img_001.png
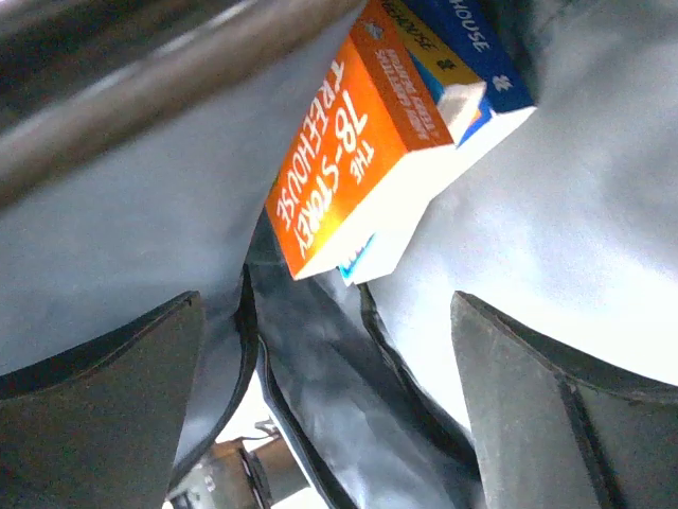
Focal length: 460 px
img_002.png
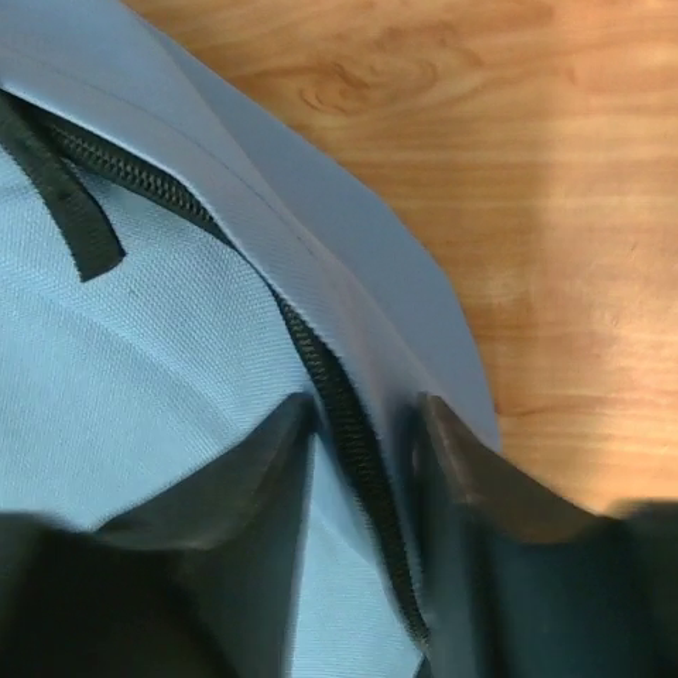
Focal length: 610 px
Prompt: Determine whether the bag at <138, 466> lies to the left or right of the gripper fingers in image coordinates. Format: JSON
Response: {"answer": "left"}

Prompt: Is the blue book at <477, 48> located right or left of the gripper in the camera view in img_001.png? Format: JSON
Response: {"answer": "right"}

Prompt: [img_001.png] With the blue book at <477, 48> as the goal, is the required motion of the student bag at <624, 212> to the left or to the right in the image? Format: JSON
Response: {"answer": "left"}

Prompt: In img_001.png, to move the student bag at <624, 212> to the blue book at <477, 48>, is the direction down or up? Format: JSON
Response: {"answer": "up"}

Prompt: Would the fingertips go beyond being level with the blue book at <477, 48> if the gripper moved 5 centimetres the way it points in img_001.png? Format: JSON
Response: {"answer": false}

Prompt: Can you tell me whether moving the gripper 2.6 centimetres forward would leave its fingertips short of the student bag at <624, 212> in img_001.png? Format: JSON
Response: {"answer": true}

